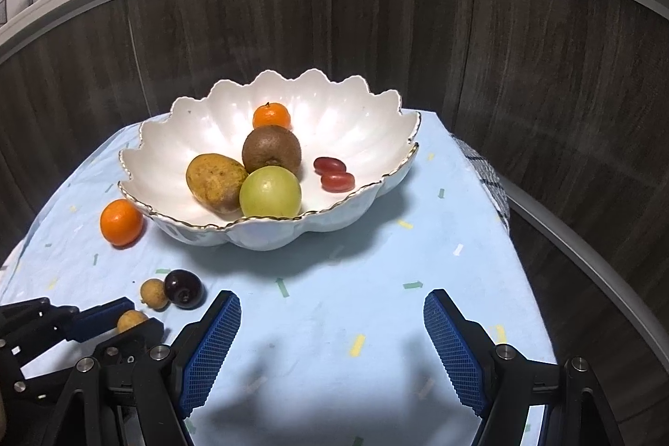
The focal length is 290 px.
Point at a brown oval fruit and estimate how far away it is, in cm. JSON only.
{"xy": [269, 145], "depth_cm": 23.3}
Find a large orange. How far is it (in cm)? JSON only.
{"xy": [121, 223], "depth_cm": 20.4}
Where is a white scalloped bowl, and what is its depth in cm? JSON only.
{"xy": [341, 120], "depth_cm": 32.9}
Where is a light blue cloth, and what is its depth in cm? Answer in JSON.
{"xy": [292, 400], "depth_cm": 13.3}
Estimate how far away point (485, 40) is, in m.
0.29
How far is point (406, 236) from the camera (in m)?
0.22
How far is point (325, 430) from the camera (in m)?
0.12
